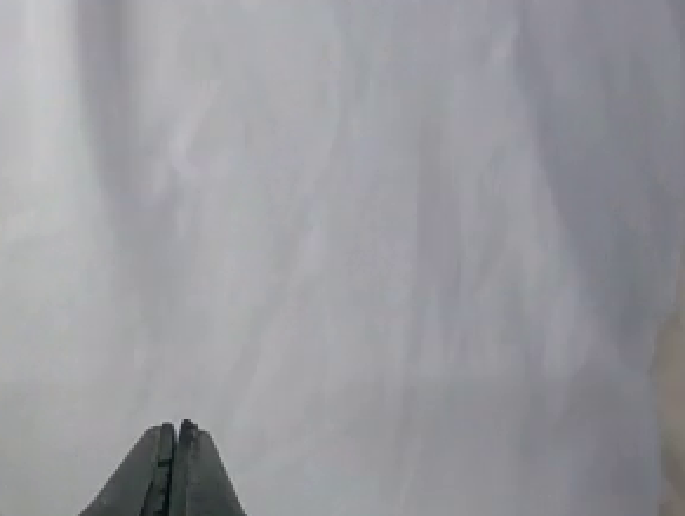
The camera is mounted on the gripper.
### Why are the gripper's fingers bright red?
They aren't red; they're dark grey.

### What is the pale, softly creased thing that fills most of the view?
It looks like a sheet of light grey or white cloth.

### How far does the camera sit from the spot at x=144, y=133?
around 22.2 cm

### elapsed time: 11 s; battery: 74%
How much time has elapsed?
11 seconds.

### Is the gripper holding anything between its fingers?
No, nothing visible.

